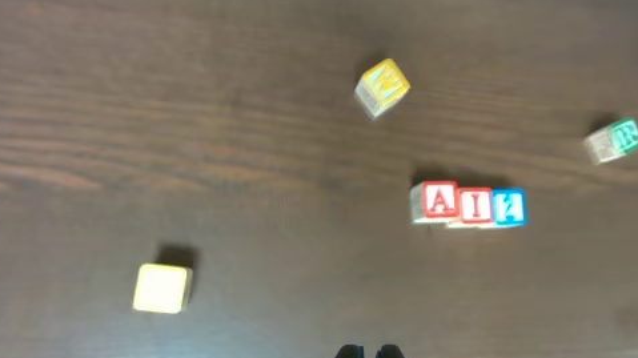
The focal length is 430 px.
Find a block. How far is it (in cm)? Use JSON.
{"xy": [382, 87], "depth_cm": 34.5}
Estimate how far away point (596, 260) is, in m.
0.41
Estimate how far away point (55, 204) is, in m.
0.31
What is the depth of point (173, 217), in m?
0.33
